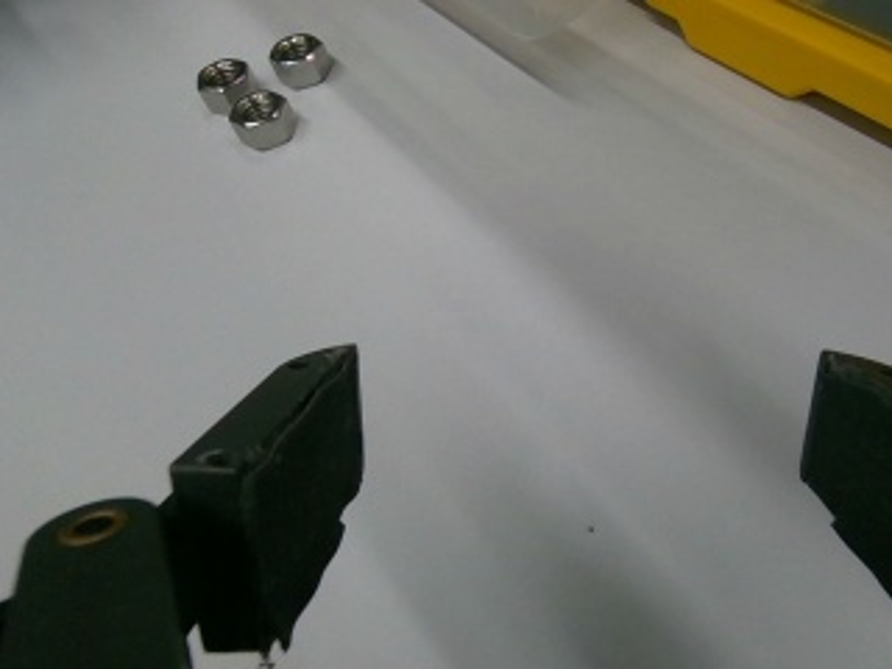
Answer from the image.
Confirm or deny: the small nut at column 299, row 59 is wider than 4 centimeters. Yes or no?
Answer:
no
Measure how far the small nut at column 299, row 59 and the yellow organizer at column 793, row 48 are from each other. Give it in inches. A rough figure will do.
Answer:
8 inches
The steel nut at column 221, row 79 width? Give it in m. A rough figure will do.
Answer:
0.02 meters
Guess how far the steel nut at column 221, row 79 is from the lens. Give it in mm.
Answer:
250 millimeters
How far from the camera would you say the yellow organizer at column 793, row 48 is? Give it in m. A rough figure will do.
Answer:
0.21 meters
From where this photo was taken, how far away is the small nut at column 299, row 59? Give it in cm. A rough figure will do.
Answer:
25 centimeters
